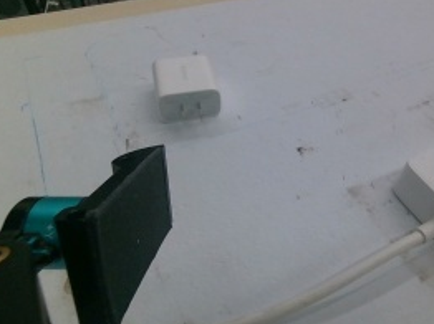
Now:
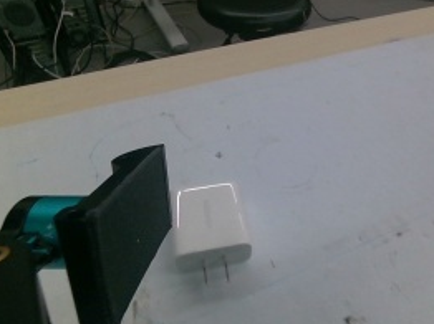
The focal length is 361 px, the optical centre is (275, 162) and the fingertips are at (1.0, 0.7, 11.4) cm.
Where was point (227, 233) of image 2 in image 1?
[201, 83]
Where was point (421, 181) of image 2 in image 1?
[364, 68]
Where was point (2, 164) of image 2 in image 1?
[10, 59]
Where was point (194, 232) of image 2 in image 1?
[173, 82]
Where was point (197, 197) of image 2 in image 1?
[176, 64]
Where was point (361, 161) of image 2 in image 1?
[315, 55]
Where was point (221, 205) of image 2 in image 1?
[195, 68]
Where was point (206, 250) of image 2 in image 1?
[183, 93]
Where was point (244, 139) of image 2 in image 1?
[216, 42]
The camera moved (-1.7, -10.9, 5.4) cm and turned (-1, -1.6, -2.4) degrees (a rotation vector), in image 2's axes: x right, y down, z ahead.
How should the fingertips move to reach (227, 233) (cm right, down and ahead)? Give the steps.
Match in image 1: (201, 83)
Lens distortion: small
With the camera's turn undone = (201, 83) rotated by (1, 1.6, 2.4) degrees = (215, 74)
Disparity in y = 74 - 233 = -159 px
Pixels from centre = 74 - 162 = -88 px
Depth = (focal length * move down - pixels from centre * move ahead) / disparity = (361 * (-10.9) - (-88) * 5.4) / (-159) = (-3934.9 - (-475.2)) / (-159) = -3459.7 / (-159) = 21.8 cm
Right of the camera = (x - centre x) * depth / focal length = (227 - 275) * 21.8 / 361 = -2.9 cm
Down from the camera = (y - centre y) * depth / focal length = (233 - 162) * 21.8 / 361 = 4.3 cm
From the fingertips = (right, down, depth) - fingertips = (-2.9, 4.3, 21.8) - (1.0, 0.7, 11.4) = (-3.9, 3.6, 10.4) cm
Between the fingers? no
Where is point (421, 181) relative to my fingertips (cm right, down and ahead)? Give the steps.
Match in image 1: (364, 68)
Lens distortion: small
With the camera's turn undone = (364, 68) rotated by (1, 1.6, 2.4) degrees = (379, 65)
Disparity in y = 65 - 181 = -116 px
Pixels from centre = 65 - 162 = -97 px
Depth = (focal length * move down - pixels from centre * move ahead) / disparity = (361 * (-10.9) - (-97) * 5.4) / (-116) = (-3934.9 - (-523.8)) / (-116) = -3411.1 / (-116) = 29.4 cm
Right of the camera = (x - centre x) * depth / focal length = (421 - 275) * 29.4 / 361 = 11.9 cm
Down from the camera = (y - centre y) * depth / focal length = (181 - 162) * 29.4 / 361 = 1.5 cm
From the fingertips = (right, down, depth) - fingertips = (11.9, 1.5, 29.4) - (1.0, 0.7, 11.4) = (10.9, 0.8, 18.0) cm
Between the fingers? no
